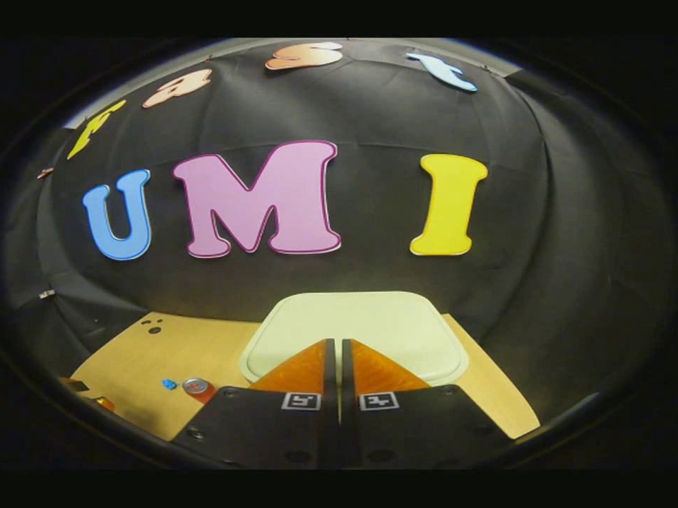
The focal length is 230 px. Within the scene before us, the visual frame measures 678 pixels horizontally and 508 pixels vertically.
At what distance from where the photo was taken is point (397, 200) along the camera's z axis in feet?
1.475

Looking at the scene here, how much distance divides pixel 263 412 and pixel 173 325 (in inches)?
33.81

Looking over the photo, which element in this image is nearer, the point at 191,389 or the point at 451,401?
the point at 451,401

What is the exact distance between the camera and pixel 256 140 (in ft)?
1.240

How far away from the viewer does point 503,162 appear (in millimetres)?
407

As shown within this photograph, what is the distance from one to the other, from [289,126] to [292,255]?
319mm

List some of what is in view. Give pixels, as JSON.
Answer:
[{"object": "lid", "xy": [378, 322]}]

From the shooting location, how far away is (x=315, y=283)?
0.539 metres

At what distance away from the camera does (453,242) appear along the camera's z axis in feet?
1.647

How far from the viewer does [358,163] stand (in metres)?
0.412

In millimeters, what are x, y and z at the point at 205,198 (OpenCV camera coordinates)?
(-292, -140, 411)

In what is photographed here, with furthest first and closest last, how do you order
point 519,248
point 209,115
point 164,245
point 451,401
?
1. point 519,248
2. point 164,245
3. point 209,115
4. point 451,401

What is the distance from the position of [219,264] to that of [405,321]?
45.9 cm

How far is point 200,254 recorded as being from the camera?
47.6 centimetres

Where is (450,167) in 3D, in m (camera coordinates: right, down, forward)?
(0.248, -0.219, 0.416)

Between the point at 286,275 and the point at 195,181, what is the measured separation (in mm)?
334

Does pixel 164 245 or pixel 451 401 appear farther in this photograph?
pixel 164 245

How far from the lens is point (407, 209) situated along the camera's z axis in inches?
18.11
